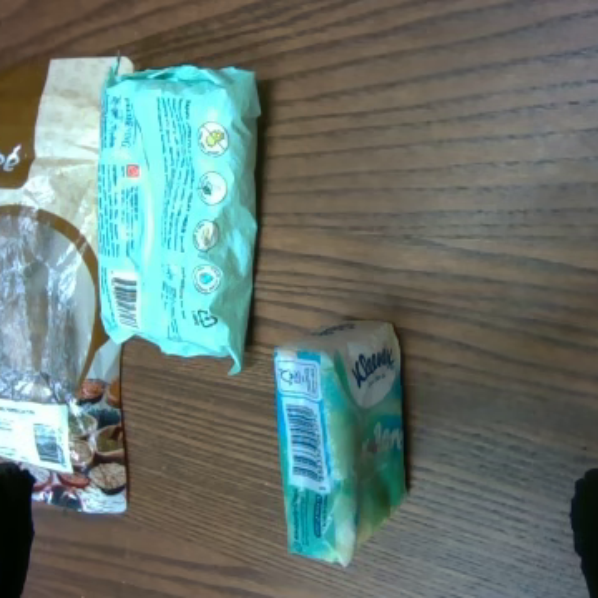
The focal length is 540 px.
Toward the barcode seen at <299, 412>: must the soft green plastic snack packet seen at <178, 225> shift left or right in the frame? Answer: right
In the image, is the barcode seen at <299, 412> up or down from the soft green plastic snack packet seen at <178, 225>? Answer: down
